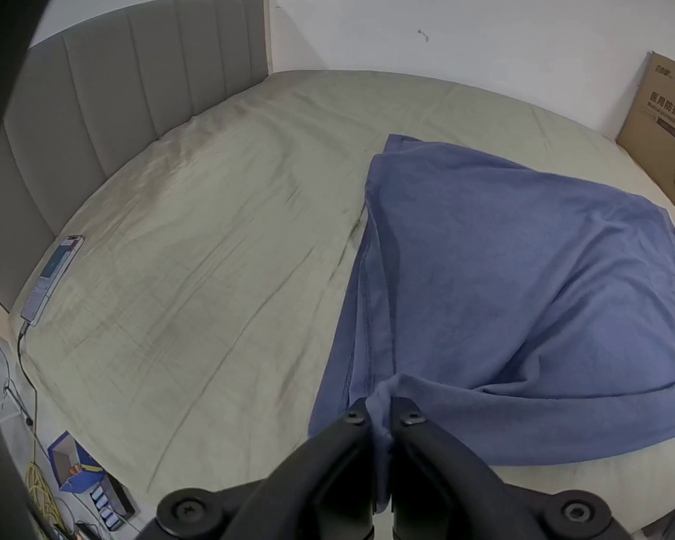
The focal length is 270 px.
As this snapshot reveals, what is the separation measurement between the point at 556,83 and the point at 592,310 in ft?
3.507

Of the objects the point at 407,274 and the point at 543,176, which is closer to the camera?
the point at 407,274

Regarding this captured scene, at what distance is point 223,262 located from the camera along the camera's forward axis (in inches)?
9.73

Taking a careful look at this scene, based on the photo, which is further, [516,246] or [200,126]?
[200,126]

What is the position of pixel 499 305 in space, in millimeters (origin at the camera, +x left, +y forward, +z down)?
(-132, 195, 29)

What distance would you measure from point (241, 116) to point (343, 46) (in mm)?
626

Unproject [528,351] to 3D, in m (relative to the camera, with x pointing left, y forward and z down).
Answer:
(-0.145, 0.168, 0.063)

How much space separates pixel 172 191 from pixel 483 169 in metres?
0.444

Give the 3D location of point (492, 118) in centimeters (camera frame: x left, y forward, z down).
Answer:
(-35.5, 51.7, -37.4)

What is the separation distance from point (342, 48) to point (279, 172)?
864 mm

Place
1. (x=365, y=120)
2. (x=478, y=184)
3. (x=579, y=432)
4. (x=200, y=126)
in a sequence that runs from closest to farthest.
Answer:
(x=579, y=432), (x=478, y=184), (x=365, y=120), (x=200, y=126)

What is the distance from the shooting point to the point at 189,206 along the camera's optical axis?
31.3cm

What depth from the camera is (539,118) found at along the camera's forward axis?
0.594 metres

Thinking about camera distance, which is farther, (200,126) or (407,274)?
(200,126)

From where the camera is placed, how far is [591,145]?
1.676 feet

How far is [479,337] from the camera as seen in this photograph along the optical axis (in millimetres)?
178

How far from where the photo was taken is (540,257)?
22.6 centimetres

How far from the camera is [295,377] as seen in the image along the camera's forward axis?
17.5 centimetres

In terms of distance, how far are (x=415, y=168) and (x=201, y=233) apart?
0.267 metres

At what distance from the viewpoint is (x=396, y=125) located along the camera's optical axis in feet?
1.448

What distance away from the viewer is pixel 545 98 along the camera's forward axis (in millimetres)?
708

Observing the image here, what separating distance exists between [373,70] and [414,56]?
0.169m

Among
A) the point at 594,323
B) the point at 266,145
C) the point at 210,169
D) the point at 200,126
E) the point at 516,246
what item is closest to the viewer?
the point at 594,323
